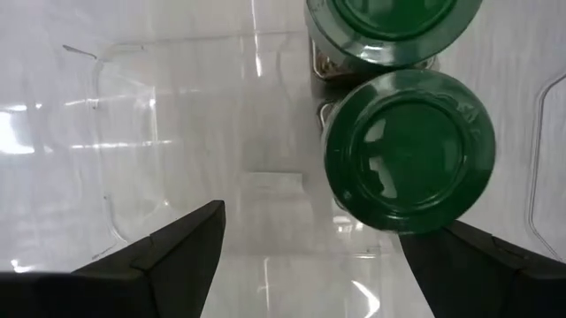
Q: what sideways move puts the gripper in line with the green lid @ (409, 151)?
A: Right: 2.0 centimeters
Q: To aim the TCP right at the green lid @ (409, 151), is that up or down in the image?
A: Up
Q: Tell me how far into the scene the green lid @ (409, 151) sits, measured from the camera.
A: 6.9 centimeters
